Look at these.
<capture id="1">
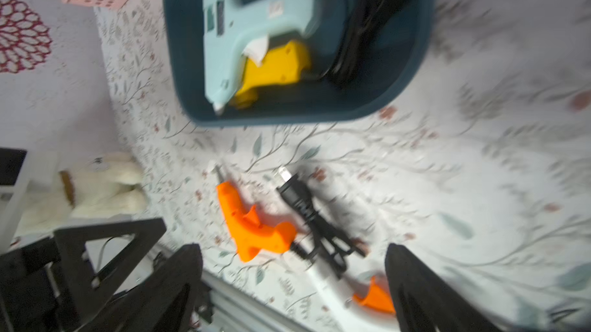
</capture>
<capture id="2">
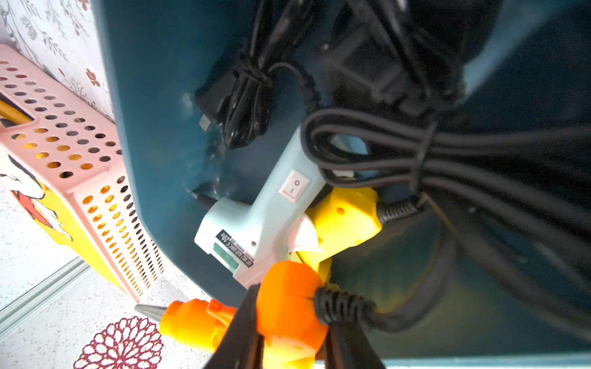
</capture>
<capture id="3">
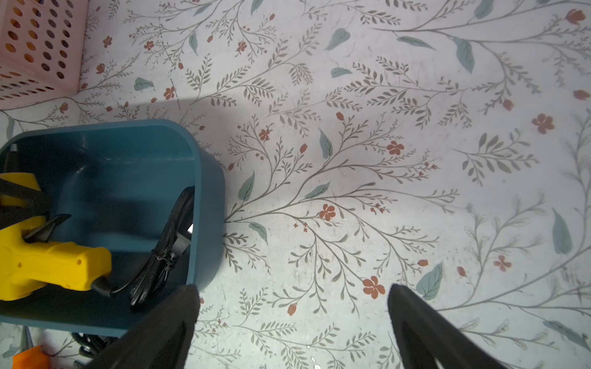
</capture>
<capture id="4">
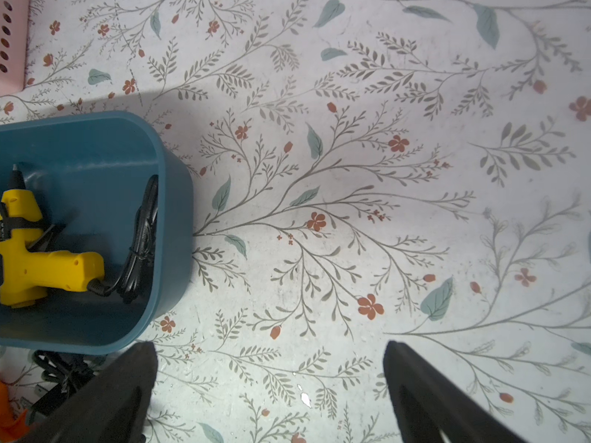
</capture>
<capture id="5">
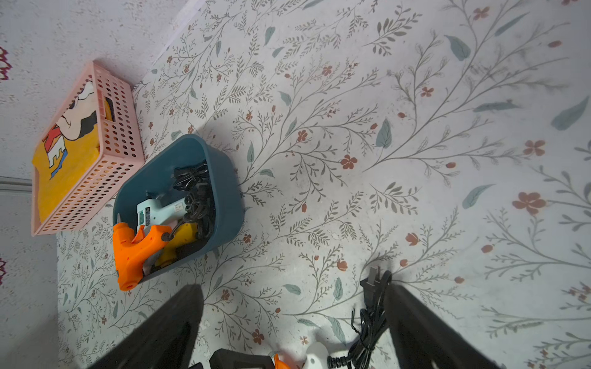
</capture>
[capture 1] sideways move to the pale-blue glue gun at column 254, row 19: left 35 millimeters
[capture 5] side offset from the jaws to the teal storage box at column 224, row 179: left 100 millimeters
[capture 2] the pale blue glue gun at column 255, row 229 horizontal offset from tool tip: left 22 millimeters
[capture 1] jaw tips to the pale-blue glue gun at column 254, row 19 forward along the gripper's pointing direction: 145 millimeters
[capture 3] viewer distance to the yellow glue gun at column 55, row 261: 190 millimeters
